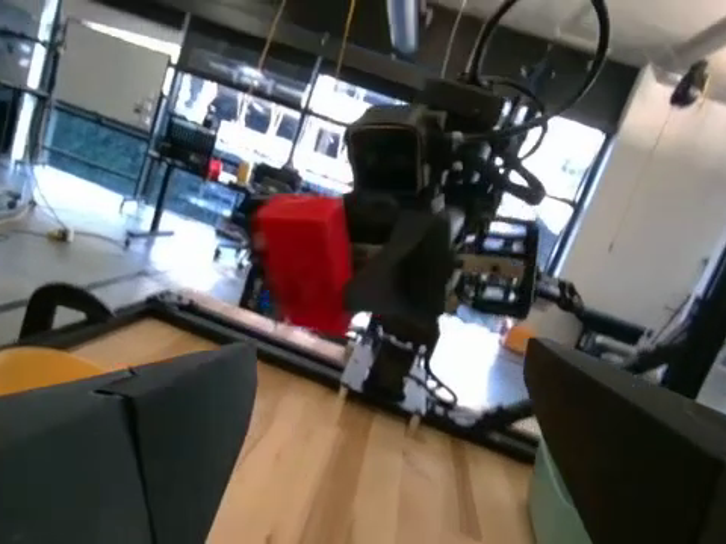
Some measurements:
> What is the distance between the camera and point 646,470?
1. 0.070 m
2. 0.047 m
1.
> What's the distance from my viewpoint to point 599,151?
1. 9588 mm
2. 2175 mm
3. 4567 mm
3.
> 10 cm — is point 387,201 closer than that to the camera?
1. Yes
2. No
2.
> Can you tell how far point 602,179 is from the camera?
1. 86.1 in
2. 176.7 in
2.
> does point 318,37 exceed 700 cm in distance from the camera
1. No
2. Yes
1.
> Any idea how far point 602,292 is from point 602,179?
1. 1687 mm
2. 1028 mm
2.
